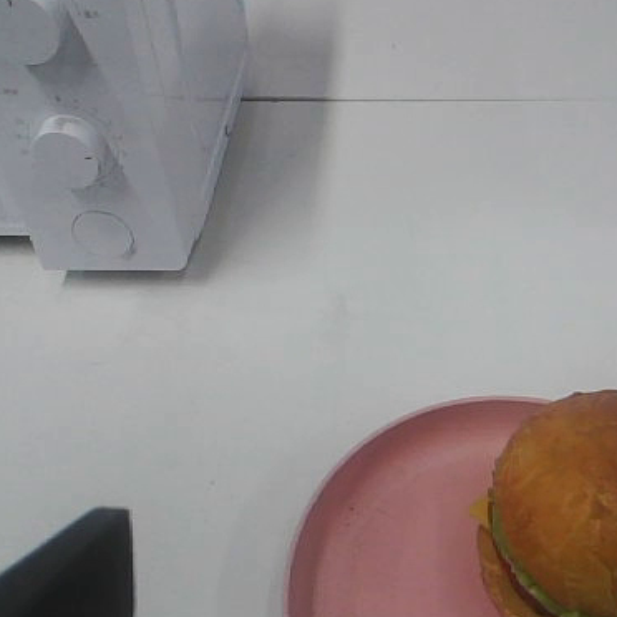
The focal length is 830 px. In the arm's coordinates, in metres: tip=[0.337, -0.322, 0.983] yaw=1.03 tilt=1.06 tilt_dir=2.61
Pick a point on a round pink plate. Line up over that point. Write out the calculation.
Round pink plate: pixel (390, 604)
Where the gripper would land: below the picture
Error right in the picture ≈ 0.004 m
Error up in the picture ≈ 0.099 m
Picture right, in the arm's axes = (cos(yaw), sin(yaw)) = (cos(1.03), sin(1.03)) = (0.515, 0.857)
Picture up, in the arm's axes = (-sin(yaw), cos(yaw)) = (-0.857, 0.515)
Move = error right × picture right + error up × picture up = 0.004 × (0.515, 0.857) + 0.099 × (-0.857, 0.515) = (-0.083, 0.054) m
Goal = tip + move = (0.337, -0.322) + (-0.083, 0.054) = (0.254, -0.268) m
Length of the move = √((-0.083)² + 0.054²) = 0.099 m
Lined up to begin with (within 0.02 m)? 0.099 ≥ 0.02, so no
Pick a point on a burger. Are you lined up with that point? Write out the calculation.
Burger: pixel (614, 505)
Where the gripper would land: below the picture
Error right in the picture ≈ 0.083 m
Error up in the picture ≈ 0.095 m
Picture right, in the arm's axes = (cos(yaw), sin(yaw)) = (cos(1.03), sin(1.03)) = (0.515, 0.857)
Picture up, in the arm's axes = (-sin(yaw), cos(yaw)) = (-0.857, 0.515)
Move = error right × picture right + error up × picture up = 0.083 × (0.515, 0.857) + 0.095 × (-0.857, 0.515) = (-0.039, 0.120) m
Goal = tip + move = (0.337, -0.322) + (-0.039, 0.120) = (0.298, -0.202) m
Length of the move = √((-0.039)² + 0.120²) = 0.126 m
Lined up (within 0.02 m)? 0.126 ≥ 0.02, so no
